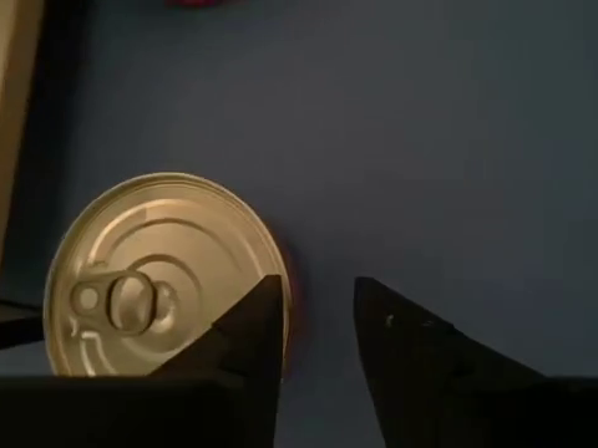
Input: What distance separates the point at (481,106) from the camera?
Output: 14.7 cm.
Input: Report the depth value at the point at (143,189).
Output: 12.7 cm.
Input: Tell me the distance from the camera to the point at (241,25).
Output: 17.6 cm.
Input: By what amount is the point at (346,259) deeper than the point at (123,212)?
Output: 2.3 cm.
